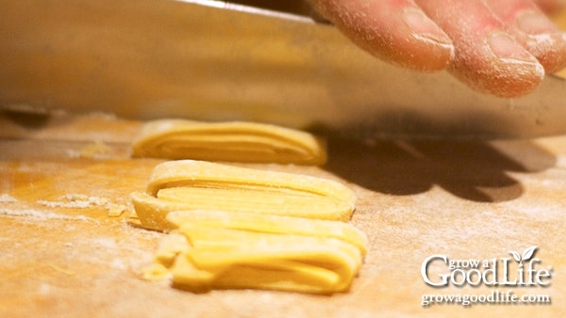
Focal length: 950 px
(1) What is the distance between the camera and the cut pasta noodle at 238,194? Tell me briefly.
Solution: The range from the camera to the cut pasta noodle at 238,194 is 0.203 metres.
